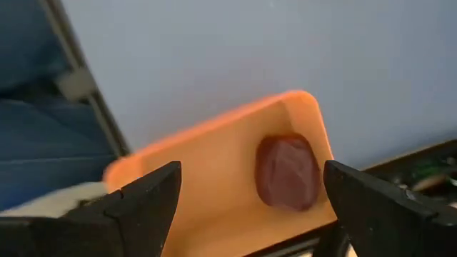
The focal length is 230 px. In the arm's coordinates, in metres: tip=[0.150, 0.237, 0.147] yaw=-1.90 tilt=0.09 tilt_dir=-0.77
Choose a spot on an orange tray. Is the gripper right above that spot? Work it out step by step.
Orange tray: pixel (215, 179)
Spot straight below the gripper: (237, 116)
Offset right in the picture ≈ -0.023 m
Offset up in the picture ≈ -0.091 m
Picture right, in the arm's axes = (cos(yaw), sin(yaw)) = (cos(-1.90), sin(-1.90)) = (-0.323, -0.946)
Picture up, in the arm's axes = (-sin(yaw), cos(yaw)) = (0.946, -0.323)
Move = offset right * picture right + offset up * picture up = -0.023 * (-0.323, -0.946) + (-0.091) * (0.946, -0.323) = (-0.079, 0.051) m
Goal = tip + move = (0.150, 0.237) + (-0.079, 0.051) = (0.071, 0.288) m
Distance to move = sqrt((-0.079)^2 + 0.051^2) = 0.094 m
Lined up (within 0.02 m)? 0.094 >= 0.02, so no
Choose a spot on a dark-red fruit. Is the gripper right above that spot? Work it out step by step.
Dark-red fruit: pixel (287, 173)
Spot straight below the gripper: (237, 116)
Offset right in the picture ≈ 0.054 m
Offset up in the picture ≈ -0.061 m
Picture right, in the arm's axes = (cos(yaw), sin(yaw)) = (cos(-1.90), sin(-1.90)) = (-0.323, -0.946)
Picture up, in the arm's axes = (-sin(yaw), cos(yaw)) = (0.946, -0.323)
Move = offset right * picture right + offset up * picture up = 0.054 * (-0.323, -0.946) + (-0.061) * (0.946, -0.323) = (-0.075, -0.031) m
Goal = tip + move = (0.150, 0.237) + (-0.075, -0.031) = (0.075, 0.206) m
Distance to move = sqrt((-0.075)^2 + (-0.031)^2) = 0.081 m
Lined up (within 0.02 m)? 0.081 >= 0.02, so no
